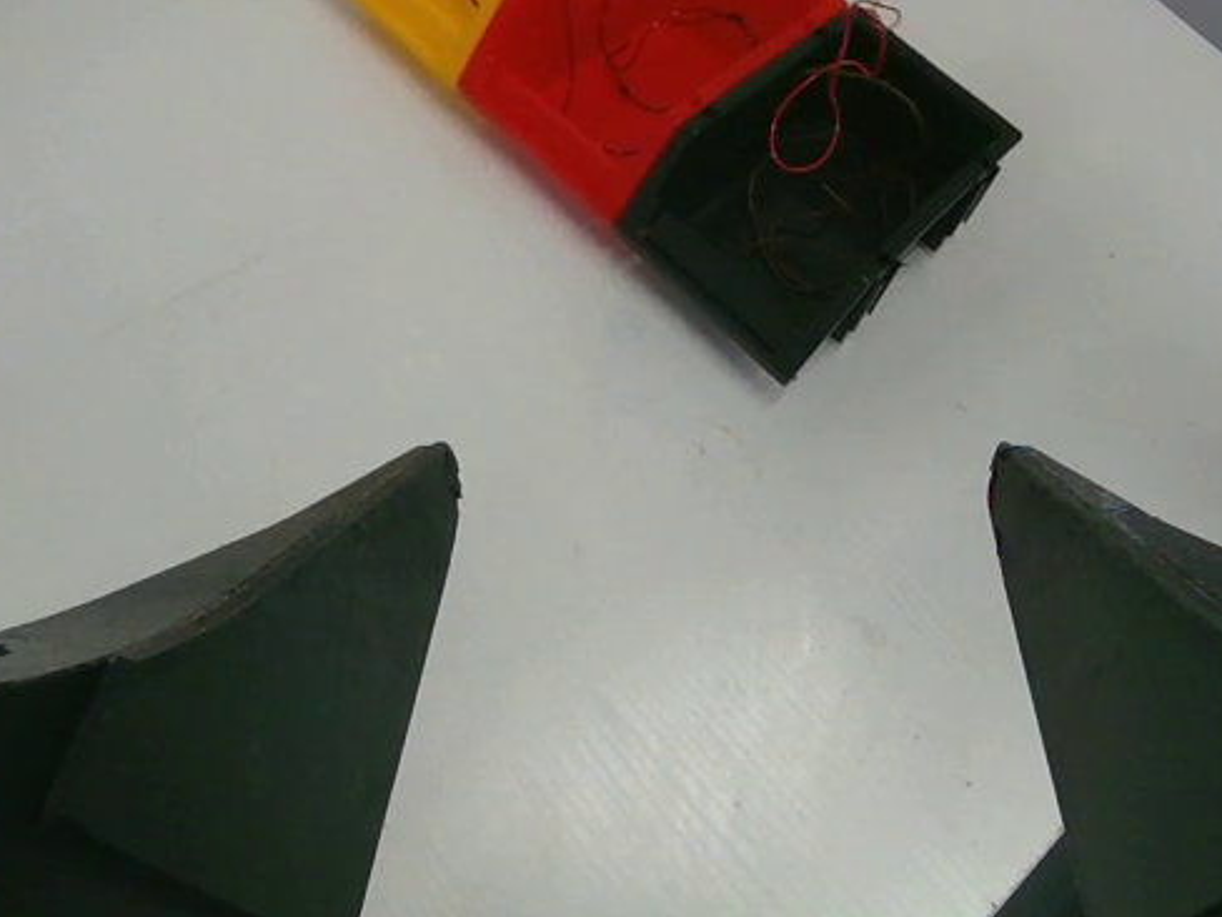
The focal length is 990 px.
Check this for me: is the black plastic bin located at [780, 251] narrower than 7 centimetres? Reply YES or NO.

NO

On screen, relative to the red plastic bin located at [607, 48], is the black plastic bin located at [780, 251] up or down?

down

